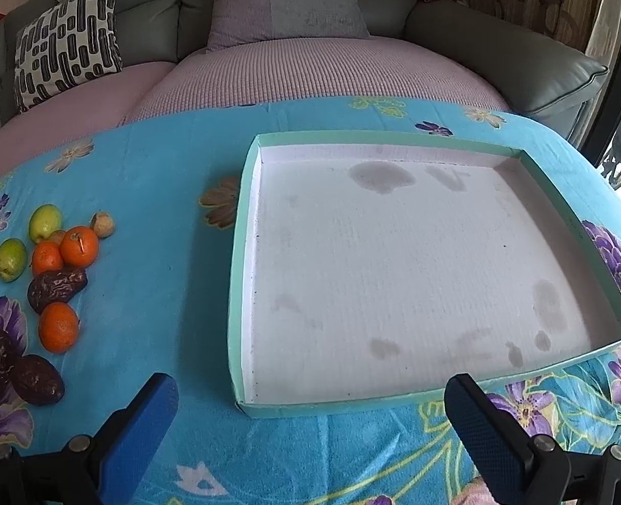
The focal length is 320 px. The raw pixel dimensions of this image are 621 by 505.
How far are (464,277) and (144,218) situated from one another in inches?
10.52

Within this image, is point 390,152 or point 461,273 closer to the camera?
point 461,273

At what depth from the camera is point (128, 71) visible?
2.177 ft

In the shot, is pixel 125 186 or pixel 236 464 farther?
pixel 125 186

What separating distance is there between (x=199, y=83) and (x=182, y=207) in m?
0.343

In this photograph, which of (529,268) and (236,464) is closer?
(236,464)

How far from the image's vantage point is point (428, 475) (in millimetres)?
125

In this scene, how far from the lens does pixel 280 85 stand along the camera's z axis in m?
0.453

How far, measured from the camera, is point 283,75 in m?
0.469

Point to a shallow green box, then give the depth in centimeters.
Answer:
(260, 410), 13.2 centimeters

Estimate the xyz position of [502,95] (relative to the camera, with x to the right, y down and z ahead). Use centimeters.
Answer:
(39.8, -34.2, 50.9)

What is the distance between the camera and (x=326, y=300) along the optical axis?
7.63 inches

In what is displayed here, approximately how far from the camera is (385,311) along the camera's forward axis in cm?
18.8

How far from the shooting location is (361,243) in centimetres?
22.5

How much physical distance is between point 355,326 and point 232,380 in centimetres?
8.2

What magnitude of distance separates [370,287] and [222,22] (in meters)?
0.776

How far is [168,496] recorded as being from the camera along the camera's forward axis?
0.114 m

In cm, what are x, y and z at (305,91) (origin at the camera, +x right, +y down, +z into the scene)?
(-0.8, -25.3, 44.6)
